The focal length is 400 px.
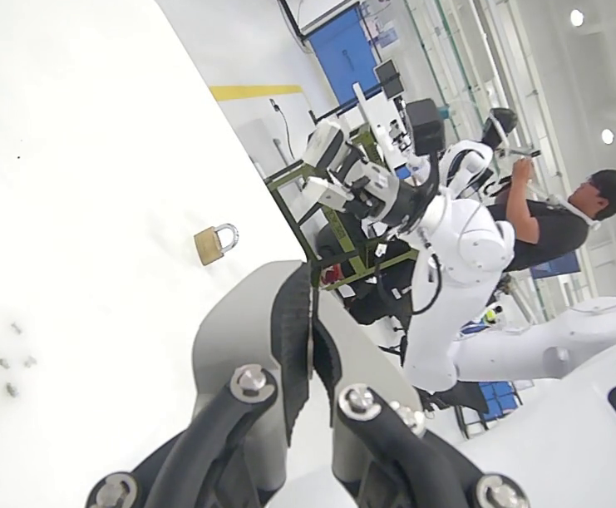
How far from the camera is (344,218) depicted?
2.062 meters

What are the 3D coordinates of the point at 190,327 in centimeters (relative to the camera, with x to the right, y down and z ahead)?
(-13.8, 8.7, 46.4)

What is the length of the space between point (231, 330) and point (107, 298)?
1.062ft

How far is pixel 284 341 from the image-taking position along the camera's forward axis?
0.346ft

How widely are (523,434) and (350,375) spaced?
17.12 inches

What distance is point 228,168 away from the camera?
2.450 ft

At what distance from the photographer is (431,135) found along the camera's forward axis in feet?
1.334

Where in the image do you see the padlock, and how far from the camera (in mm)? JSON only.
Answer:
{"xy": [215, 245], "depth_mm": 537}

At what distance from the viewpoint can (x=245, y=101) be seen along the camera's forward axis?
305.4 centimetres

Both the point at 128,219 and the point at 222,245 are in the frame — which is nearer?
the point at 128,219

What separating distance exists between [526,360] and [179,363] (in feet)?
1.730

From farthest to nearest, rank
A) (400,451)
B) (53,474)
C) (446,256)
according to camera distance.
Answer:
1. (446,256)
2. (53,474)
3. (400,451)

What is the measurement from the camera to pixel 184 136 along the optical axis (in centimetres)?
64.8

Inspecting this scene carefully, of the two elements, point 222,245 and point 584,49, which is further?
point 584,49

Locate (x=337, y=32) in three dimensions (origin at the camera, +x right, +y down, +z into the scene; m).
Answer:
(0.393, -2.971, 5.580)

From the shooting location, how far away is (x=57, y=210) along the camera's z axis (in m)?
0.368

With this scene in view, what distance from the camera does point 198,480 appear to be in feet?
0.222

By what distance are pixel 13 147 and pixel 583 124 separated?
6.548 m
